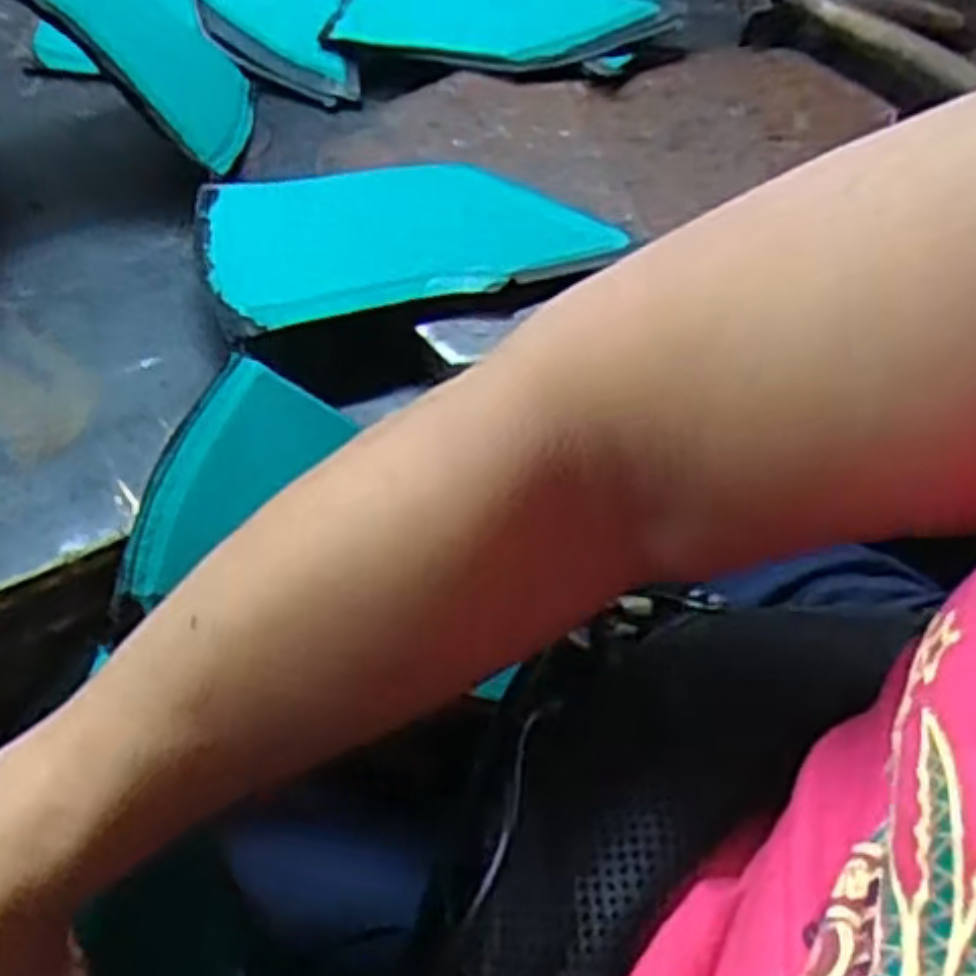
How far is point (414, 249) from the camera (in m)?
0.450
